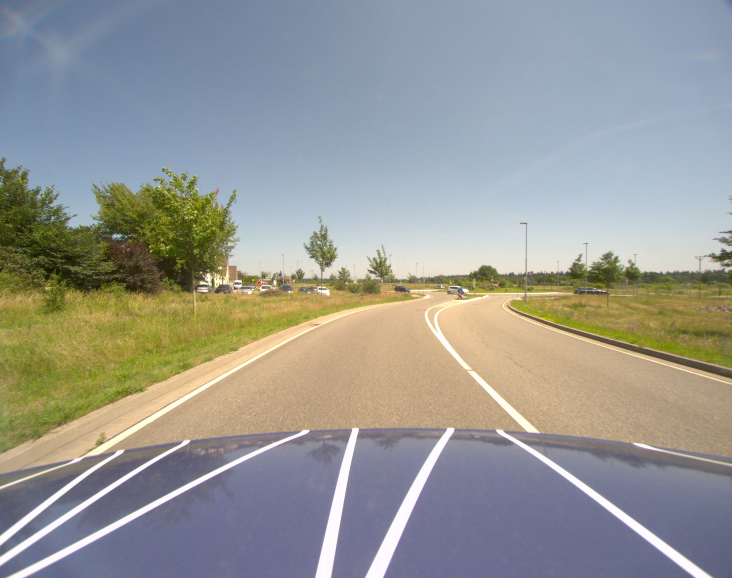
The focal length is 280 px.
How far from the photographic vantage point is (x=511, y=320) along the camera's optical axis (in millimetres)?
15435

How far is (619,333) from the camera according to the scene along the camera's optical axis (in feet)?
37.2

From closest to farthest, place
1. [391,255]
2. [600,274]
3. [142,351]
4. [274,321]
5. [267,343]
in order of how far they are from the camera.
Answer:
[142,351]
[267,343]
[274,321]
[600,274]
[391,255]

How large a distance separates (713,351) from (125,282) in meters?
30.4

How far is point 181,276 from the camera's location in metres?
31.6

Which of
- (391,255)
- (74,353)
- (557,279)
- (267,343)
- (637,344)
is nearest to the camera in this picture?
(74,353)

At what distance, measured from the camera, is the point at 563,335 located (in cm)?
1122

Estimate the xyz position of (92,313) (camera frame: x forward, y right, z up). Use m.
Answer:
(11.82, -11.93, -1.05)

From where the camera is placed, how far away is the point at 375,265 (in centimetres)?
3789

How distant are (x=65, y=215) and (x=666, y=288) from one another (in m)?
110

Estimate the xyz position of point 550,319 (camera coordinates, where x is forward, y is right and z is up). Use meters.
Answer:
(15.49, 9.87, -1.62)

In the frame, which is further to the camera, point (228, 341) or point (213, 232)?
point (213, 232)

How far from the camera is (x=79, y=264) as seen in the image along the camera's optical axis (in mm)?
16763

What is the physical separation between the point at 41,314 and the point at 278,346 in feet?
38.3

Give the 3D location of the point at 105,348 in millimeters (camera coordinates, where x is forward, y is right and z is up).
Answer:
(5503, -5279, -1210)

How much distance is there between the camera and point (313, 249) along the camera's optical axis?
81.5 ft

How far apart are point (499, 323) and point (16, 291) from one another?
23.4 metres

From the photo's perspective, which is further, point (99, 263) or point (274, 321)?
point (99, 263)

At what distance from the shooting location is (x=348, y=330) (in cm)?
1071

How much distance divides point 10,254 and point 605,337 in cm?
2755

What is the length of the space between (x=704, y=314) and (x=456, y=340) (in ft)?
73.3

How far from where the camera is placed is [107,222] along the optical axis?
27.6 m

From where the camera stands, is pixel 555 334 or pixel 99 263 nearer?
pixel 555 334
